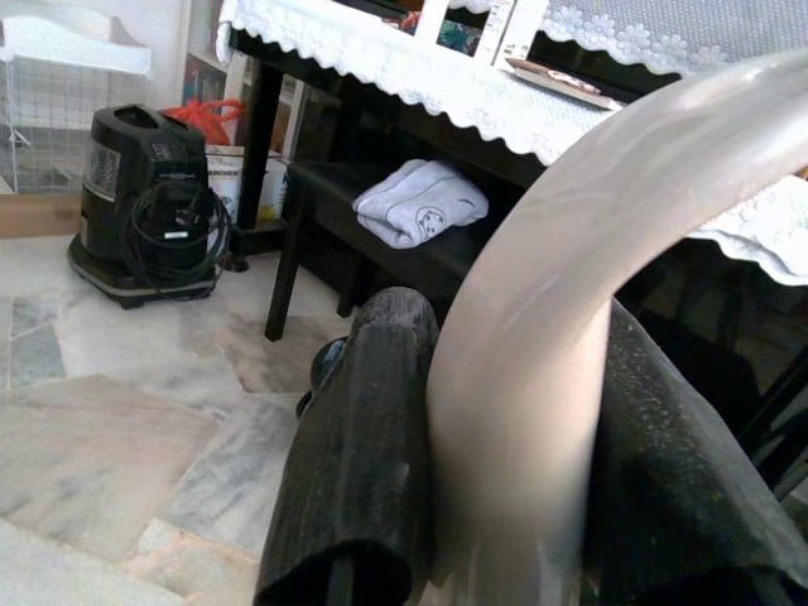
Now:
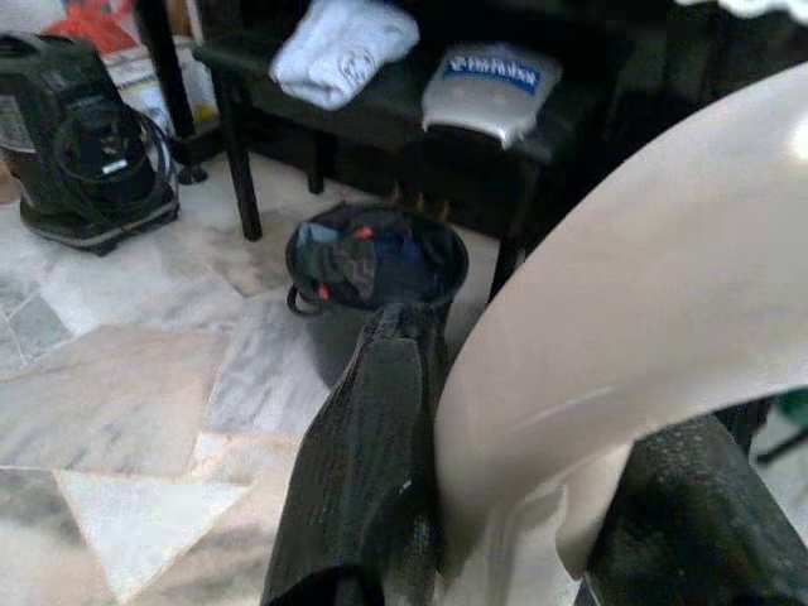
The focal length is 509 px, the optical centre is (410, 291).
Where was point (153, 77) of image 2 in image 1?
[237, 173]
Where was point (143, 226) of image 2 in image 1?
[175, 294]
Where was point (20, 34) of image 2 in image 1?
[148, 109]
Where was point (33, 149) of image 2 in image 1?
[113, 199]
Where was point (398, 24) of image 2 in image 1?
[472, 198]
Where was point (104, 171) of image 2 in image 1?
[165, 235]
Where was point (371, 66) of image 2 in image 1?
[442, 224]
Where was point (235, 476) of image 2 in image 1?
[173, 582]
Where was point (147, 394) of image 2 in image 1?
[115, 459]
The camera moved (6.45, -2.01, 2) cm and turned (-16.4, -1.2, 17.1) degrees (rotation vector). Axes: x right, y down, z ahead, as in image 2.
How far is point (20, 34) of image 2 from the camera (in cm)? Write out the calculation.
Match in image 1: (148, 109)
Lens distortion: small
Corrected for the turn = (148, 109) rotated by (16.4, 1.2, -17.1) degrees = (58, 28)
Parallax in x = 58 - 20 = 38 px
Pixels from centre = 58 - 410 = -352 px
Depth = (focal length * move right - pixels from centre * move ahead) / parallax = (509 * 6.45 - (-352) * 2) / 38 = (3283.05 - (-704)) / 38 = 3987.05 / 38 = 104.9 cm
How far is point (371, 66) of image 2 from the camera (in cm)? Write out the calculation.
Match in image 1: (442, 224)
Lens distortion: small
Corrected for the turn = (442, 224) rotated by (16.4, 1.2, -17.1) degrees = (410, 59)
Parallax in x = 410 - 371 = 39 px
Pixels from centre = 410 - 410 = 0 px
Depth = (focal length * move right - pixels from centre * move ahead) / parallax = (509 * 6.45 - 0 * 2) / 39 = (3283.05 - 0) / 39 = 3283.05 / 39 = 84.2 cm
